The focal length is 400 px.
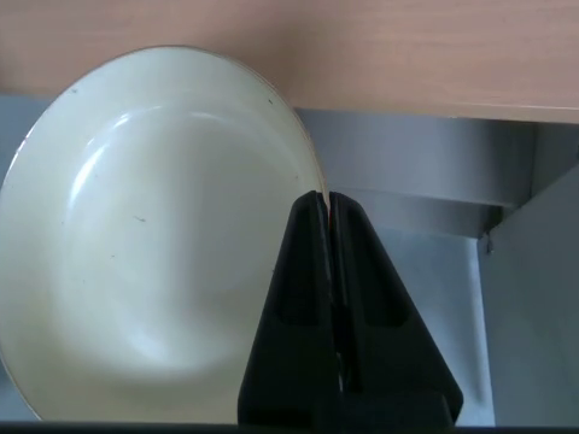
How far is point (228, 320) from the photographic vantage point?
0.155 m

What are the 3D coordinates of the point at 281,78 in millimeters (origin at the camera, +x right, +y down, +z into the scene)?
(-5, -88, 248)

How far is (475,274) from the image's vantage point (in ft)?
2.815

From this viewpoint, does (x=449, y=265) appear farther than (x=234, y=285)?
Yes

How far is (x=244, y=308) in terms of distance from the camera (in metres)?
0.154

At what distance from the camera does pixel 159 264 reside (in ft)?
0.539

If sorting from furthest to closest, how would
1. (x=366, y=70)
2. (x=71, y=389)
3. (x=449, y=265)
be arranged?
(x=449, y=265)
(x=366, y=70)
(x=71, y=389)

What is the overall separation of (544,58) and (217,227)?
19.6cm

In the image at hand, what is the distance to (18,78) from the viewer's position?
315 millimetres

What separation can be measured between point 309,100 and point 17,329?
0.186 metres

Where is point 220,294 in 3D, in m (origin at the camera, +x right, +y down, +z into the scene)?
(-0.027, 0.031, 0.157)

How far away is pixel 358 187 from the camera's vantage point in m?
0.584

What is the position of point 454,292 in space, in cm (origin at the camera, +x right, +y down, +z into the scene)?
(37.0, 16.9, 87.1)

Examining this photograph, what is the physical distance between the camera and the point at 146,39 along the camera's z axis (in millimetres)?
290

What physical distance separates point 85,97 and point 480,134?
0.534 m

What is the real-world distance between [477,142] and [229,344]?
51.6cm

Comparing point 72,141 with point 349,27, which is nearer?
point 72,141

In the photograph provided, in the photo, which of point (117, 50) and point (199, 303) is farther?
point (117, 50)

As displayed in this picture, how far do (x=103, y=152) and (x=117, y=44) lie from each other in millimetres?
167

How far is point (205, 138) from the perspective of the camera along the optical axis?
16.1 centimetres

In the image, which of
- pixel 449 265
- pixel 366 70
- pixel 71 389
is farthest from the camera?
pixel 449 265

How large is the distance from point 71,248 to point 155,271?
40 millimetres

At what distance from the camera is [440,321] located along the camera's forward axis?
874mm
